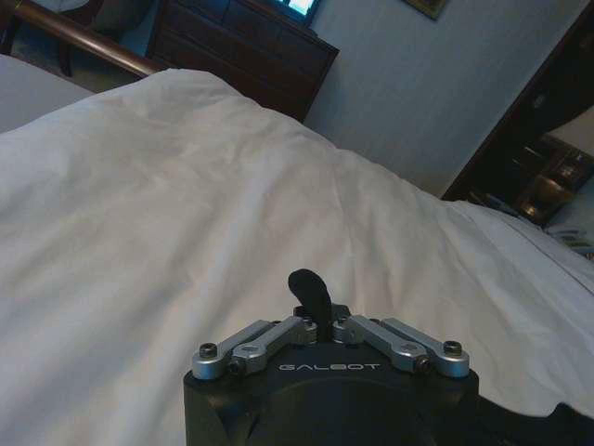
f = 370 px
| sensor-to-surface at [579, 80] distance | 2.79 metres |
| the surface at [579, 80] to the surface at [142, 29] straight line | 3.33 metres |
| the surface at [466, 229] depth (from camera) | 1.09 metres |
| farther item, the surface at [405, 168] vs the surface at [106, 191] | the surface at [405, 168] |
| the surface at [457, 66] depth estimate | 2.93 metres |
